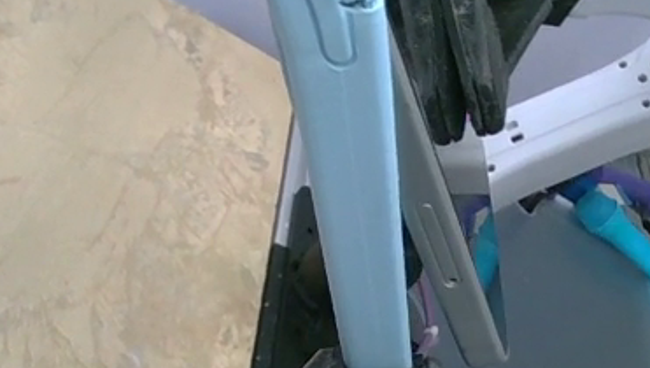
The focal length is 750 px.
<question>Depth of the surface at (635,309) from the viewer (mm)?</question>
<answer>855</answer>
<question>Say the depth of the surface at (275,72). I need it in mm.</question>
<answer>760</answer>
<question>Which object, the surface at (487,27) or the surface at (540,67), has more distance to the camera?</question>
<answer>surface at (540,67)</answer>
<question>What distance is the surface at (544,146) from the camera at (mm)?</question>
<answer>477</answer>
<question>Which one is closer to the lens, the surface at (614,102) or the surface at (393,340), in this image?</question>
<answer>surface at (393,340)</answer>
<question>Quick check: how far is the surface at (393,340) from the surface at (275,72) (mm)?</question>
<answer>656</answer>
